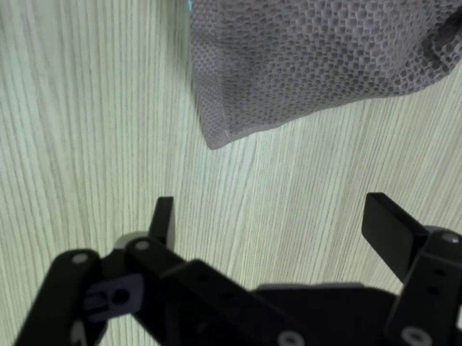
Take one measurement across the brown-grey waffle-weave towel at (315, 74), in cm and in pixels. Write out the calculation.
True size: about 15.1 cm
Edge pixels: (194, 74), (447, 74)
Size in the image = 447 - 194 = 253 px
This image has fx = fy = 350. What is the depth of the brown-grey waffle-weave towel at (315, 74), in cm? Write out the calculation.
Depth = focal length * true size / size in the image = 350 * 15.1 / 253 = 20.9 cm
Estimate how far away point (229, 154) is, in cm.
28.0
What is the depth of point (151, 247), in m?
0.110
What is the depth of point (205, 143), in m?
0.273
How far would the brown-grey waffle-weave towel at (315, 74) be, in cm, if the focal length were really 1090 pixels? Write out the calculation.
Depth = focal length * true size / size in the image = 1090 * 15.1 / 253 = 65.1 cm
